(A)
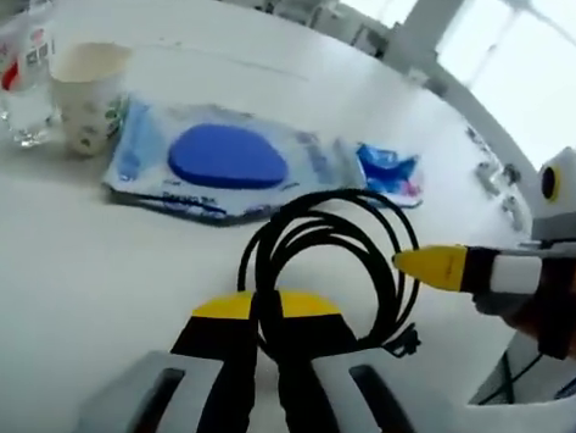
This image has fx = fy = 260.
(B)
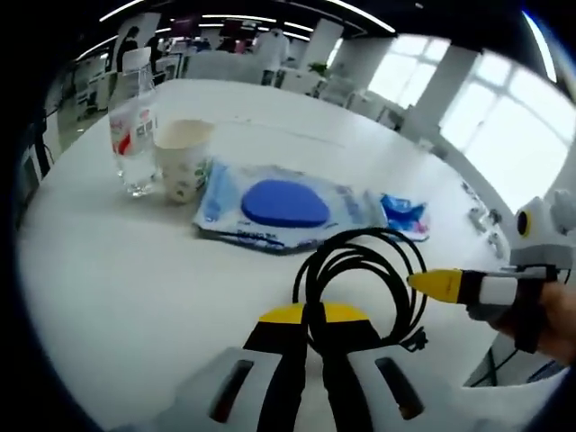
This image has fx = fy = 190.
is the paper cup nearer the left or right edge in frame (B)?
left
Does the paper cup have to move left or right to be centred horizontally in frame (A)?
right
